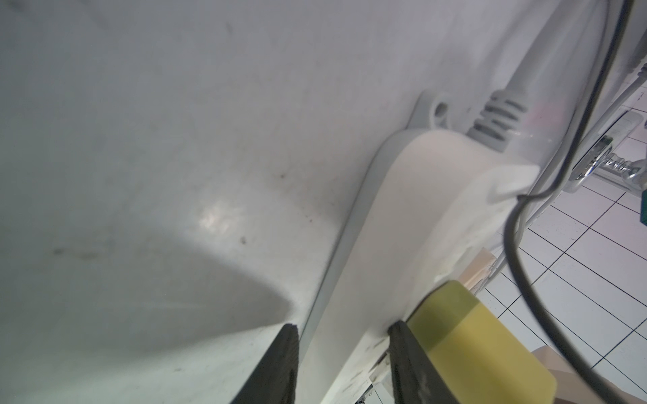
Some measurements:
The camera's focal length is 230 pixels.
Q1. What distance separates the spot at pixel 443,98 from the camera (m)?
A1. roughly 0.062 metres

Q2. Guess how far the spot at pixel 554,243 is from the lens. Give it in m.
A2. roughly 0.592 metres

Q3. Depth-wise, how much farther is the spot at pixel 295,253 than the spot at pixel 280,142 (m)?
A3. roughly 0.022 metres

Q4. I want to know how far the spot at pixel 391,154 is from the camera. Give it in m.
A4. roughly 0.063 metres

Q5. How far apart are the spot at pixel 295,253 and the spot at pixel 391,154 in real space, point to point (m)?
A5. roughly 0.038 metres

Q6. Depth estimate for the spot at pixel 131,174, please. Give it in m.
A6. roughly 0.037 metres

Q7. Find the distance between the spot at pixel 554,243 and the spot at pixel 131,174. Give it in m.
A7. roughly 0.837 metres

